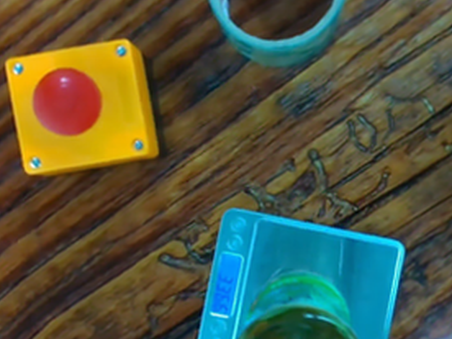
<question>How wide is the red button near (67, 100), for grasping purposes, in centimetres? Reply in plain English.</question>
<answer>The width across the red button near (67, 100) works out to 3.8 centimetres.</answer>
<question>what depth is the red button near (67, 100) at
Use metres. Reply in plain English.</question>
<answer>The red button near (67, 100) sits 0.434 metres from the camera.</answer>
